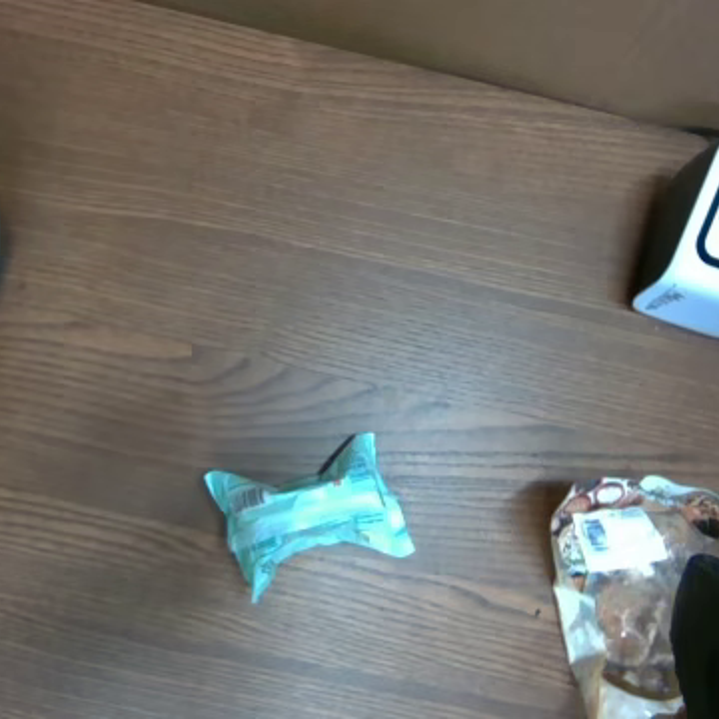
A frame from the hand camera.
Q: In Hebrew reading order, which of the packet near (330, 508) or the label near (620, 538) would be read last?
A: the packet
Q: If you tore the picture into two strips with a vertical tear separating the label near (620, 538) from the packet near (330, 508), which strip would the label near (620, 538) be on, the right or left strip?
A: right
